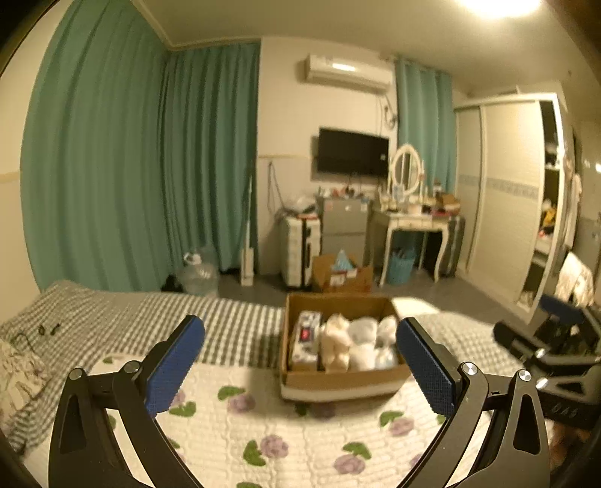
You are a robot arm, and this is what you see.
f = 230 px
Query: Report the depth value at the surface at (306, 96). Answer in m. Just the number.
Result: 1.82
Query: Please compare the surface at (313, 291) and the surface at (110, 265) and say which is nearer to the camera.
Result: surface at (110, 265)
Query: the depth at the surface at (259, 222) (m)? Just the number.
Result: 2.12
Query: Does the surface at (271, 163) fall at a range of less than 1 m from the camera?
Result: no
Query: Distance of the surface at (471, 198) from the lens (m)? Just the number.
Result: 2.00
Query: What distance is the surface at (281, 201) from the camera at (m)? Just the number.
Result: 2.09
